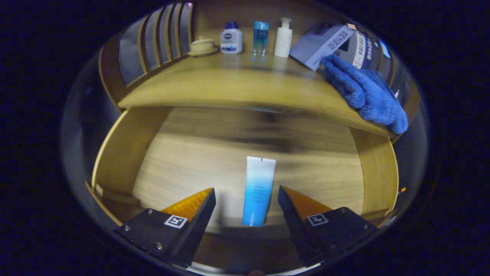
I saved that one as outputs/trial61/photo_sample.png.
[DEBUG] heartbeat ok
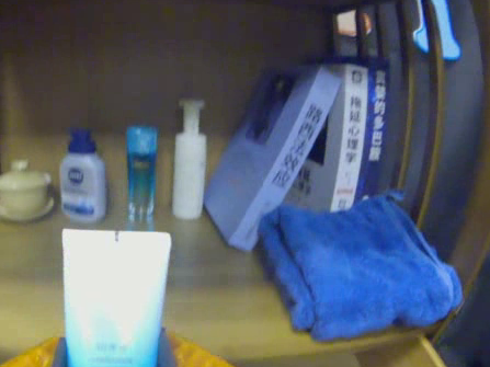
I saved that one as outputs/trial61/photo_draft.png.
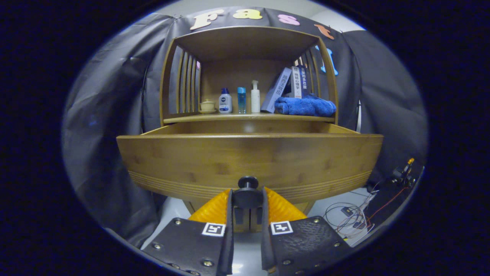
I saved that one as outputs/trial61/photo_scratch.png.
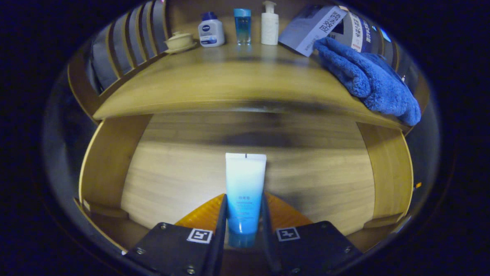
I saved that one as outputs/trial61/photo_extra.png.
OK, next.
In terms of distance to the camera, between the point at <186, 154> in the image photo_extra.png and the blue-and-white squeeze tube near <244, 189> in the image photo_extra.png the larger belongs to the point at <186, 154> in the image photo_extra.png.
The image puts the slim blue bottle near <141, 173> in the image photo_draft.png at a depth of 451 mm.
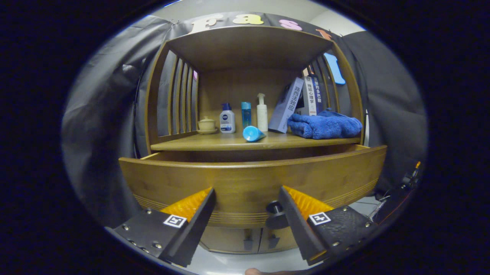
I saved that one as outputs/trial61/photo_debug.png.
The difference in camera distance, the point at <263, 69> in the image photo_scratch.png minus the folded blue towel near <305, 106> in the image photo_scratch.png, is 265 mm.
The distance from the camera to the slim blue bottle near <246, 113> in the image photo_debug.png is 494 mm.
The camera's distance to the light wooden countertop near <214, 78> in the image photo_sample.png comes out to 152 mm.
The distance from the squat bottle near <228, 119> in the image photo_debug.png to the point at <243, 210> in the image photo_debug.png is 392 mm.
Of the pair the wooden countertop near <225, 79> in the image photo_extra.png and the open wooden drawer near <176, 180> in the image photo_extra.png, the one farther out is the open wooden drawer.
